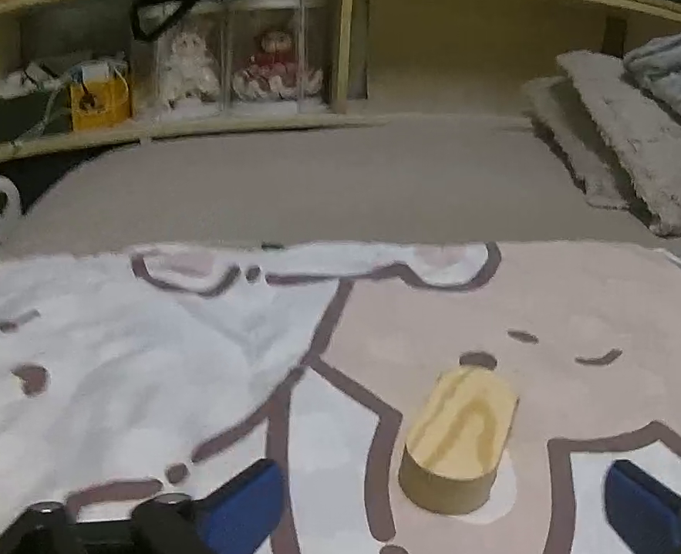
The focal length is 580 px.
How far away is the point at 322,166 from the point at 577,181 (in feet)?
1.210

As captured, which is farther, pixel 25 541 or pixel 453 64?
pixel 453 64

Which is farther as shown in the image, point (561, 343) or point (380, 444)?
point (561, 343)

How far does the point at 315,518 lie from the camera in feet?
0.758

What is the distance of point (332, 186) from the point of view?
27.38 inches

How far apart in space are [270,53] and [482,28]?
0.472m

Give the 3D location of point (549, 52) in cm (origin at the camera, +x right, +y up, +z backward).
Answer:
(45.0, 52.2, -117.3)

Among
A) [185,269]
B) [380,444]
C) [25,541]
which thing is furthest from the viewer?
[185,269]

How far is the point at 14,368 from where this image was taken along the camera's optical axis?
0.321m

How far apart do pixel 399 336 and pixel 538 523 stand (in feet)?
0.544

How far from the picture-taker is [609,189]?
72.7 centimetres

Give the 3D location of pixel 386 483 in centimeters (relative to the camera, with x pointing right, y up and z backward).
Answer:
(1.9, -9.4, -25.1)

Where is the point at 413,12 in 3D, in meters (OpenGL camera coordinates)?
(0.135, 0.566, -1.130)

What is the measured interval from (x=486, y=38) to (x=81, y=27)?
878mm

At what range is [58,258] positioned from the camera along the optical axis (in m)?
0.458

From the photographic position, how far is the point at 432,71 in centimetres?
118.0

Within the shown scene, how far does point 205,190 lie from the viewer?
67.7 cm

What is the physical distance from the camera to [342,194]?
66.8 centimetres

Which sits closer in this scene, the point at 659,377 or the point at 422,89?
the point at 659,377

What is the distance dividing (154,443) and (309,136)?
70.5cm

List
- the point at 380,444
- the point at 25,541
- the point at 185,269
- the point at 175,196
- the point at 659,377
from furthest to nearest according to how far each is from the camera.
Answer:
the point at 175,196
the point at 185,269
the point at 659,377
the point at 380,444
the point at 25,541

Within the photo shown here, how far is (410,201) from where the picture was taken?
25.87 inches

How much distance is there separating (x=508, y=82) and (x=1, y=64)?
3.555 feet
